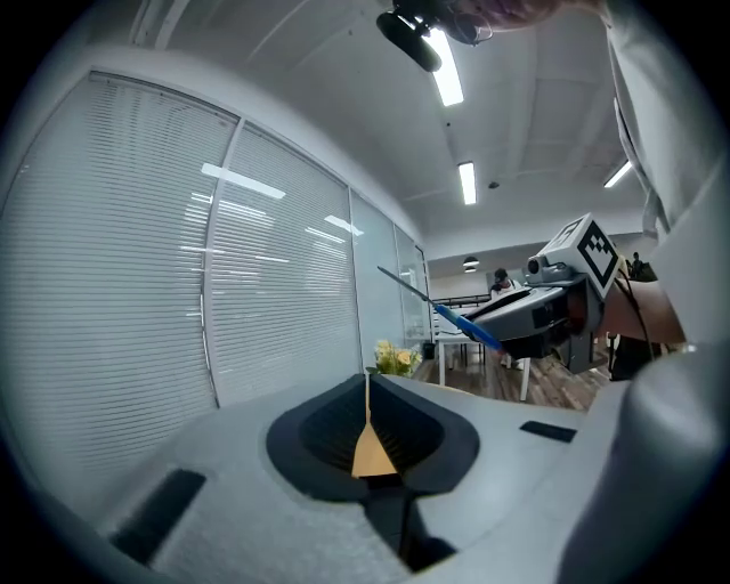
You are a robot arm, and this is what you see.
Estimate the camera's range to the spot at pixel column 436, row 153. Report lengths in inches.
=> 81.2 in
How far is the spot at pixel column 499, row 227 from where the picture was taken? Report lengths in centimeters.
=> 316.6 cm
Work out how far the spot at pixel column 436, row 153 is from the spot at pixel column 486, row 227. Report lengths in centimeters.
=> 215.4 cm
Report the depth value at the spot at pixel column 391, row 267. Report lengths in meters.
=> 2.116 m
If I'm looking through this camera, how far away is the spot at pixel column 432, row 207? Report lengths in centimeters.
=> 337.2 cm
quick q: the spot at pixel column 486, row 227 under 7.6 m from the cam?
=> yes
